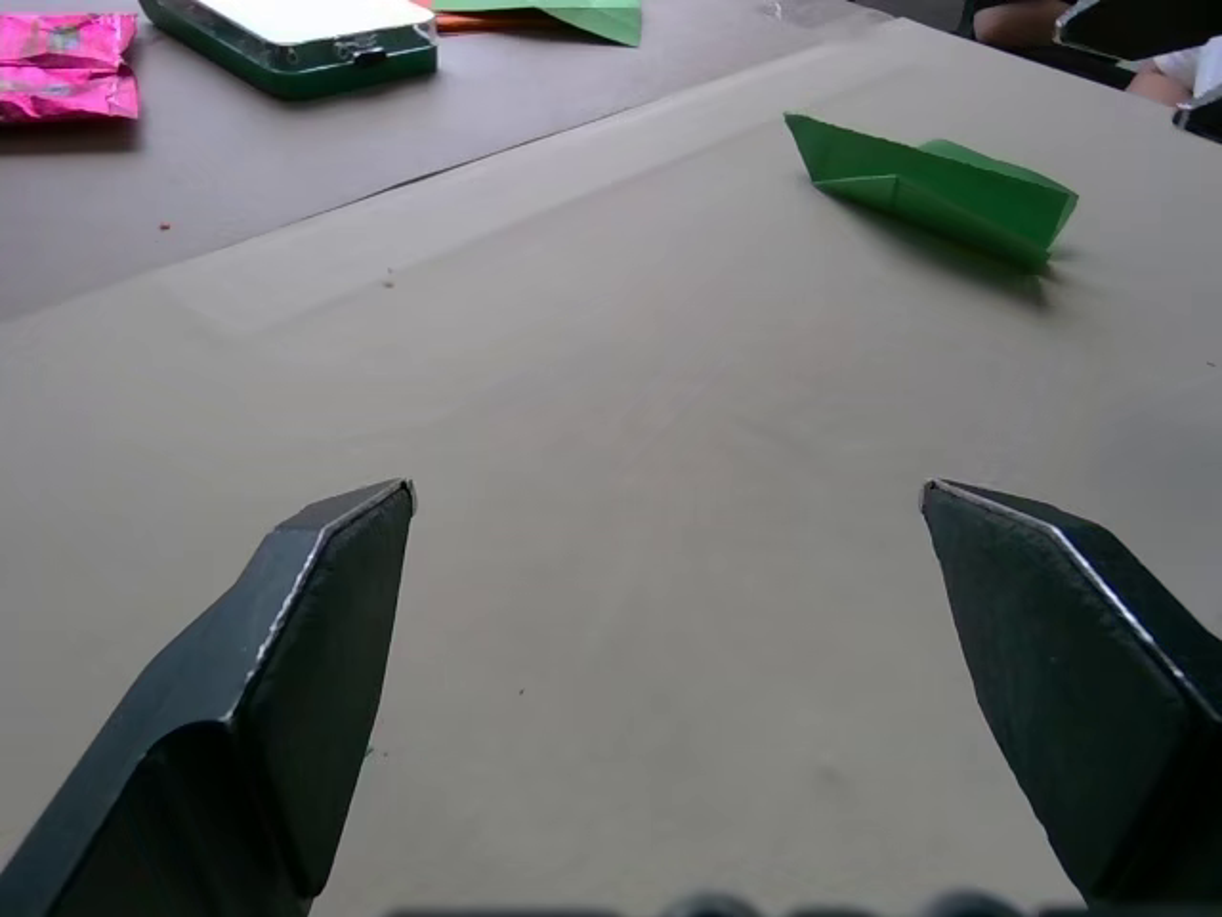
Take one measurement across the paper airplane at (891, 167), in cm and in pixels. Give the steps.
True size ≈ 13.6 cm
Edges: (787, 127), (1059, 232)
Size in pixels = √((1059 - 787)² + (232 - 127)²) = 292 px
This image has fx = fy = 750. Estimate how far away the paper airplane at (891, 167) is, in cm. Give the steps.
Distance from the camera = focal length × true size / size in pixels = 750 × 13.6 / 292 = 34.9 cm
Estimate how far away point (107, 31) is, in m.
0.379
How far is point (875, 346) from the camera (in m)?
0.285
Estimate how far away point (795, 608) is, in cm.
19.3
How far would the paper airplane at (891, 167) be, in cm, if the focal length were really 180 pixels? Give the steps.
Distance from the camera = focal length × true size / size in pixels = 180 × 13.6 / 292 = 8.4 cm
